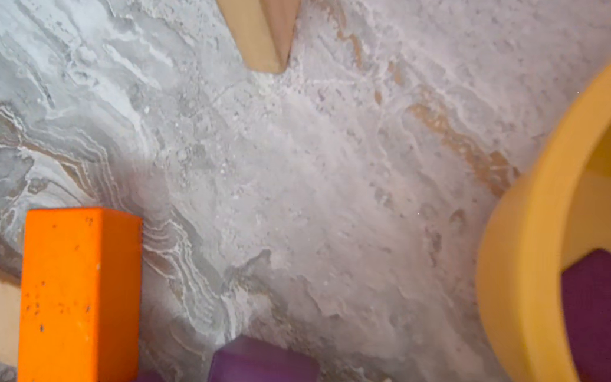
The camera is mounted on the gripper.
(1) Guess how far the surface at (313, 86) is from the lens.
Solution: about 15.0 cm
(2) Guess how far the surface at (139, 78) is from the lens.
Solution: about 15.6 cm
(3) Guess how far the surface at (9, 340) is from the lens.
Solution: about 13.4 cm
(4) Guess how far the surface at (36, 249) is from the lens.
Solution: about 11.6 cm
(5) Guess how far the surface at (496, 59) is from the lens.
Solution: about 14.7 cm
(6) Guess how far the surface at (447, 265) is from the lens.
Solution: about 13.7 cm
